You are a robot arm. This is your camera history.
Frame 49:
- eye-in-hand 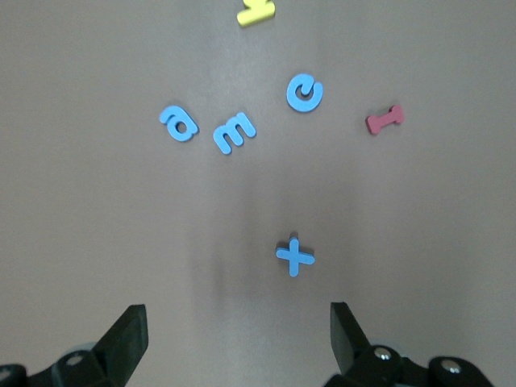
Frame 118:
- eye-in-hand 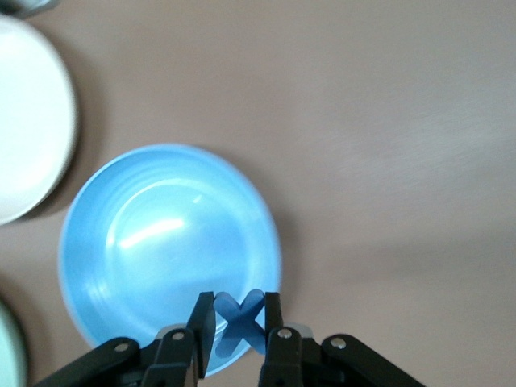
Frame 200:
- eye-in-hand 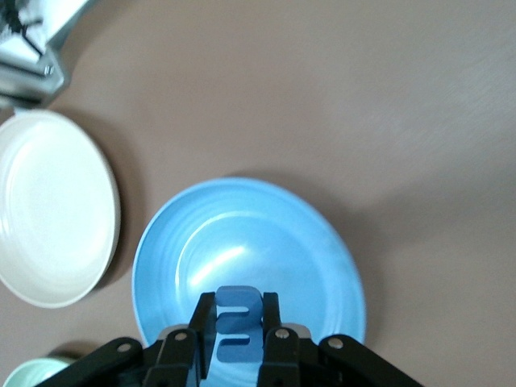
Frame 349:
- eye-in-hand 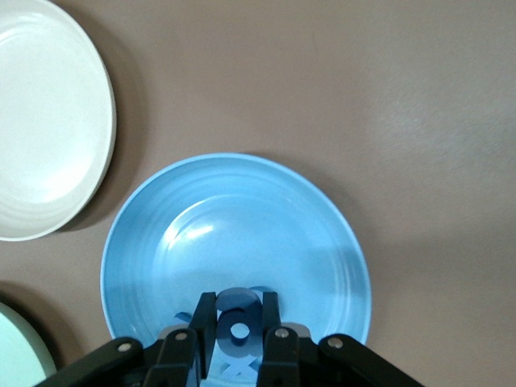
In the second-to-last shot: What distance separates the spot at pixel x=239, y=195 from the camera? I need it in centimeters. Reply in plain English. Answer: The camera sees the spot at pixel x=239, y=195 at a depth of 25.0 centimetres.
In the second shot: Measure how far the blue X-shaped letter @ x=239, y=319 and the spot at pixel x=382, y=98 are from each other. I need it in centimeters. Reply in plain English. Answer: Taking depth into account, the blue X-shaped letter @ x=239, y=319 and the spot at pixel x=382, y=98 are 20.9 centimetres apart.
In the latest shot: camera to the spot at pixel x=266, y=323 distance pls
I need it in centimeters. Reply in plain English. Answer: Relative to the camera, the spot at pixel x=266, y=323 sits at a depth of 12.8 centimetres.
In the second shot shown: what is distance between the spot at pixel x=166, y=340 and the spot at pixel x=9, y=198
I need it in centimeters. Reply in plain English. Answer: The Euclidean distance from the spot at pixel x=166, y=340 to the spot at pixel x=9, y=198 measures 29.5 centimetres.
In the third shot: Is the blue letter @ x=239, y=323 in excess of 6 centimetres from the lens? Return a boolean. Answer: True
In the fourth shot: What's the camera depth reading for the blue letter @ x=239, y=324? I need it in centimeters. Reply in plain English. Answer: The distance from the camera to the blue letter @ x=239, y=324 comes out to 14.0 centimetres.
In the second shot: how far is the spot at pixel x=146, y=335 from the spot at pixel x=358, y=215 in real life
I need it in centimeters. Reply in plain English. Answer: Straight-line distance, the spot at pixel x=358, y=215 to the spot at pixel x=146, y=335: 21.3 centimetres.
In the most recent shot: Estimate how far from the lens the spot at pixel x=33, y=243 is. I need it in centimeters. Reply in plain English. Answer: The estimated depth of the spot at pixel x=33, y=243 from the camera is 28.9 centimetres.
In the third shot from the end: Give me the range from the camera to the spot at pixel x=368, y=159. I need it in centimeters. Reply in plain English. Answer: The estimated depth of the spot at pixel x=368, y=159 from the camera is 25.6 centimetres.
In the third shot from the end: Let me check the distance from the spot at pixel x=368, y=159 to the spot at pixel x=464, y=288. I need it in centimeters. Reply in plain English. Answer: distance from the spot at pixel x=368, y=159 to the spot at pixel x=464, y=288 is roughly 12.5 centimetres
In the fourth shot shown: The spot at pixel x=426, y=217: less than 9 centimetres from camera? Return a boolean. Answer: False
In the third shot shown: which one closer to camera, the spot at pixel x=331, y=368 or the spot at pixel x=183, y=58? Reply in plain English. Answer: Comparing the spot at pixel x=331, y=368 and the spot at pixel x=183, y=58, the smaller distance from the camera belongs to the spot at pixel x=331, y=368.
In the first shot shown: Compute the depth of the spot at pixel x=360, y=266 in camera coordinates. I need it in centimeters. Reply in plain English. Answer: The distance between the lens and the spot at pixel x=360, y=266 is 30.8 centimetres.
